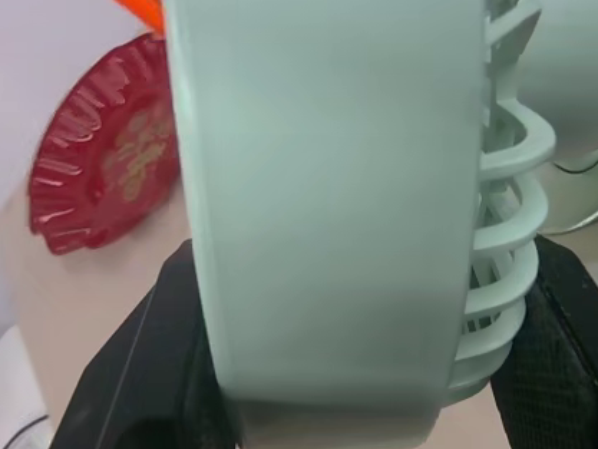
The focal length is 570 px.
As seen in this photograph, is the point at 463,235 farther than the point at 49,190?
No

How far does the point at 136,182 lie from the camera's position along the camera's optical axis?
576 mm

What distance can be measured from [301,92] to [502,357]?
0.042 meters

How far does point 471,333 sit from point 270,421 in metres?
0.026

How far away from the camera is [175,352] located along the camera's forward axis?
0.062 metres

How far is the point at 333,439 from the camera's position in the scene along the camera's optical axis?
7.1 cm

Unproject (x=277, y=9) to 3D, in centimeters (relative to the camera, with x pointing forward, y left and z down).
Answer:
(5.4, 0.2, -2.1)

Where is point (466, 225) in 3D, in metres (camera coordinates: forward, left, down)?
(0.057, -0.017, 0.000)

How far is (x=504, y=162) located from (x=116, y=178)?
0.586 meters

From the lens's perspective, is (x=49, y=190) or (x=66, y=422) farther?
(x=49, y=190)

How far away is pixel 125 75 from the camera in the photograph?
59.8 centimetres

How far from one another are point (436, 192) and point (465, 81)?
0.012 m

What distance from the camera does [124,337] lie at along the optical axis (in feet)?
0.217

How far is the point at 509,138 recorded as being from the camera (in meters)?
0.065

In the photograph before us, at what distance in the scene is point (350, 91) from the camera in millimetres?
55

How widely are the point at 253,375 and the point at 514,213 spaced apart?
1.36 inches

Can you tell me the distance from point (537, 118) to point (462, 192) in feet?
0.057

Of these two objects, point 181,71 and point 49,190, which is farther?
point 49,190

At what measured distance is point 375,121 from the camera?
0.055 metres

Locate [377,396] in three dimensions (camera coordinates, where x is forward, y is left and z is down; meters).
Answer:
(0.064, -0.009, 0.019)

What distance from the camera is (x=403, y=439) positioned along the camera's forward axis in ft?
0.233
